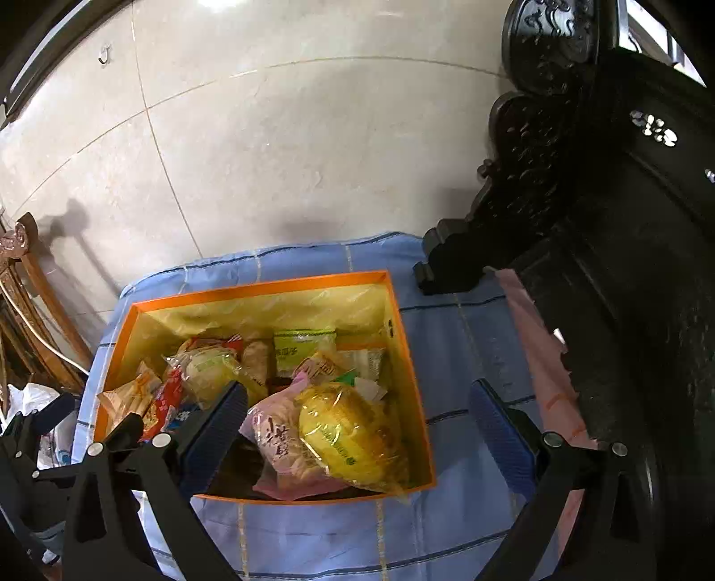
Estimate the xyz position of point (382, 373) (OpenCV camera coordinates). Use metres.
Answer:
(0.028, 0.078, 0.301)

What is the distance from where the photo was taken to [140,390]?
17.9 cm

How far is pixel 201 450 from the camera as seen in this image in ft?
0.220

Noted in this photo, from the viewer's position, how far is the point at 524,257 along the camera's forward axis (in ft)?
1.144

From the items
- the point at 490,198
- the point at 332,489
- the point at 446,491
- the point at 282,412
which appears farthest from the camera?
the point at 490,198

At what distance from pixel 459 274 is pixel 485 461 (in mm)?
253

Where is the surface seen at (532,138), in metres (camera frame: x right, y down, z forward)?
(0.195, -0.186, 0.220)

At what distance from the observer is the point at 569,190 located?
25.7 cm

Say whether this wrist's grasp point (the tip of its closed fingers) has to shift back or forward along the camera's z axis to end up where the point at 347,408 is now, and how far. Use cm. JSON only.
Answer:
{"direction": "forward", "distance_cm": 3.5}

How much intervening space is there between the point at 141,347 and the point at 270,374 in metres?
0.176

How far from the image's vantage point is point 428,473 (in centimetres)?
15.7

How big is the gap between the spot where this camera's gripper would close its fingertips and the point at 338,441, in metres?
0.056

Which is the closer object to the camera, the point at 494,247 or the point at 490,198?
the point at 490,198

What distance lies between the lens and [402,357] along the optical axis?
22.4cm

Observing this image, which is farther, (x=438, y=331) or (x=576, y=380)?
(x=438, y=331)

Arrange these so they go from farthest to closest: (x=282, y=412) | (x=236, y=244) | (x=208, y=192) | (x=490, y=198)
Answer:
(x=236, y=244) → (x=208, y=192) → (x=490, y=198) → (x=282, y=412)

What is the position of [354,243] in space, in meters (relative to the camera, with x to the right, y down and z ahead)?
(-0.005, -0.096, 0.431)

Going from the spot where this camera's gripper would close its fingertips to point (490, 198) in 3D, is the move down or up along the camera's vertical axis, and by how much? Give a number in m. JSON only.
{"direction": "up", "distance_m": 0.164}

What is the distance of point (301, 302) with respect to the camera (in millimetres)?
299

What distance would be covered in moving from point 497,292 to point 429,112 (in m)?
0.279

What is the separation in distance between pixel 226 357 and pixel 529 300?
42.2cm

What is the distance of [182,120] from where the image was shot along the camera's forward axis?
9.51 inches

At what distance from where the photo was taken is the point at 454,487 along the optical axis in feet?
0.755

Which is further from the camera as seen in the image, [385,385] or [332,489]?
[385,385]

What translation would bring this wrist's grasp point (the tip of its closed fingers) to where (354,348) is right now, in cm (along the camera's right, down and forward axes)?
(-0.5, 1.9, 21.0)

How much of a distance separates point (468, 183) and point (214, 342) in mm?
420

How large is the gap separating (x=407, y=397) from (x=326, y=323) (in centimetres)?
15.0
